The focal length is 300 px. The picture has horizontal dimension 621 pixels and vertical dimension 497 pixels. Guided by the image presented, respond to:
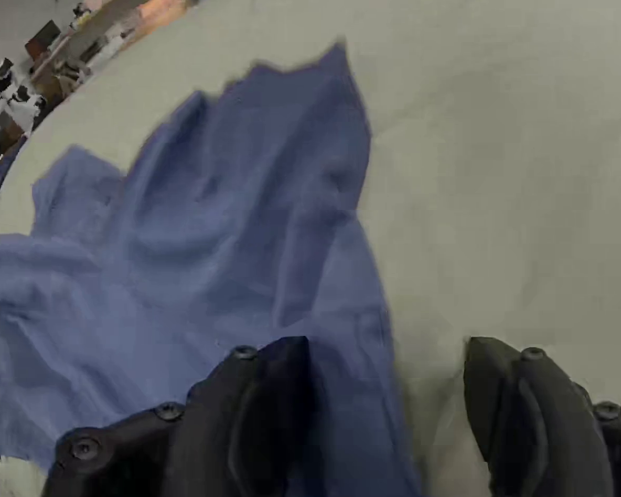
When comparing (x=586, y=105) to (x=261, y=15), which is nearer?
(x=586, y=105)

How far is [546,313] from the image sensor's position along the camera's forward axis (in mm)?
88

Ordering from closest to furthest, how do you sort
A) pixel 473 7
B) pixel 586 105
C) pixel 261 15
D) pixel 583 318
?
pixel 583 318 → pixel 586 105 → pixel 473 7 → pixel 261 15

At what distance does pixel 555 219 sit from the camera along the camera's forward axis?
97 millimetres

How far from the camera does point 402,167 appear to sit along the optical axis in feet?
0.459

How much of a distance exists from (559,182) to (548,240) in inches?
1.25

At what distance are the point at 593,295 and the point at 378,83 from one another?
173 millimetres

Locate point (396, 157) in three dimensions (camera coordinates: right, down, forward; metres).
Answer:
(0.045, -0.048, 0.149)

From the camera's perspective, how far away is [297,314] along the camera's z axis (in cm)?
17.6

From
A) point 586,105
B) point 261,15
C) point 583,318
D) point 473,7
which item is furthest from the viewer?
point 261,15

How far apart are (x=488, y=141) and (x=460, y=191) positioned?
3.4 centimetres

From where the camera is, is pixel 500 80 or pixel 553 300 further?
pixel 500 80

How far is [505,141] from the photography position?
0.117 m

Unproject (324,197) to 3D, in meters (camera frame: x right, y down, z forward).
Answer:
(0.009, -0.033, 0.193)

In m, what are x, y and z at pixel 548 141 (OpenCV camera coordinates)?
(0.117, -0.052, 0.108)

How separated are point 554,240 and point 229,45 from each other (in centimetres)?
32.7

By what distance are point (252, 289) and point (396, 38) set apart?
204 millimetres

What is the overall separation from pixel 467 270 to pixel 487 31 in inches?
7.18

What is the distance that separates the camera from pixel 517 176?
0.360ft

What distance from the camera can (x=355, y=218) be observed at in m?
0.185

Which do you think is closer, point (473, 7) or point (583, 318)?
point (583, 318)

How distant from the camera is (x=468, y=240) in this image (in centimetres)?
11.0

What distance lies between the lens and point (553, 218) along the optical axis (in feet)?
0.319
